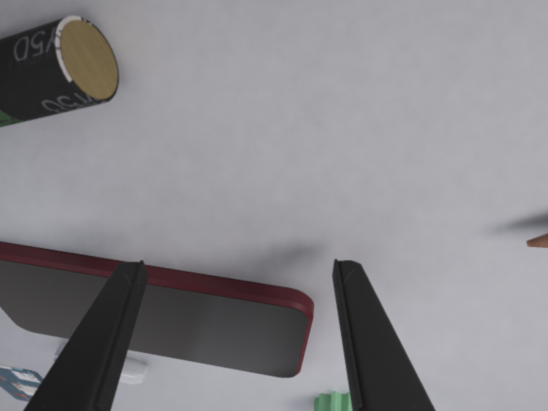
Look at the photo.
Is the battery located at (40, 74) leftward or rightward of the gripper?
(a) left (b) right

a

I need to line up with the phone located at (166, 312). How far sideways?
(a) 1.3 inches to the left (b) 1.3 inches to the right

a

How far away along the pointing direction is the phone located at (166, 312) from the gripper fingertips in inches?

0.7 inches.

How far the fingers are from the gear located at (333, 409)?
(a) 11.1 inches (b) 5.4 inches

b

